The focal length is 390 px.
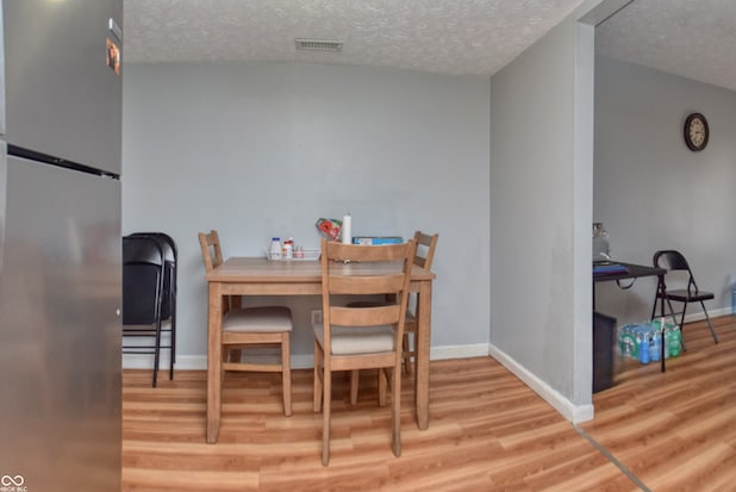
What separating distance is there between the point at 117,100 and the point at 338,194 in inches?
78.7

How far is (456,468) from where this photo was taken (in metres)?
1.71

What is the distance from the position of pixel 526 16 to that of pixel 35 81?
2296 millimetres

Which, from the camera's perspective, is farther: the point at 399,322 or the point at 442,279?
the point at 442,279

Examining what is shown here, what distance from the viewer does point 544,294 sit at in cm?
237

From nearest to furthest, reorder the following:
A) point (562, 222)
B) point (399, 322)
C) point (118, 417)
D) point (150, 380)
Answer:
point (118, 417), point (399, 322), point (562, 222), point (150, 380)

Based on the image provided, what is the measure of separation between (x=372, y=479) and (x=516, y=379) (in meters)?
1.40

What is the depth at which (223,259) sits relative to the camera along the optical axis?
2.76m

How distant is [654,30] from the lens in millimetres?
2584

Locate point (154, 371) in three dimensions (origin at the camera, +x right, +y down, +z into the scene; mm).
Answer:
(-1398, 819, 2566)

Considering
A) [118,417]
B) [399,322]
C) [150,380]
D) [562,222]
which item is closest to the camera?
[118,417]

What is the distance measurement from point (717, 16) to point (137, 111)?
12.6 ft

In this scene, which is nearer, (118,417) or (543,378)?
(118,417)

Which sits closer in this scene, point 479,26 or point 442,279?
point 479,26

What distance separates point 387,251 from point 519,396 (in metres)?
1.42

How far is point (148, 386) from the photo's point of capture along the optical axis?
8.31 ft

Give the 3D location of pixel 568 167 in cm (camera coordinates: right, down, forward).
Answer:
(109, -43, 210)

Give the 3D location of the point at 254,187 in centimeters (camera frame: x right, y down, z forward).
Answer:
(-83, -42, 284)

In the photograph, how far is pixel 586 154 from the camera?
6.75 feet

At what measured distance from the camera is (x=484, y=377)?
8.77 ft

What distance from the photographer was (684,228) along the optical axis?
11.4ft

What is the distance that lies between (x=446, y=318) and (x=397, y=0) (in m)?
2.17

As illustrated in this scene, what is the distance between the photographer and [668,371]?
2678mm
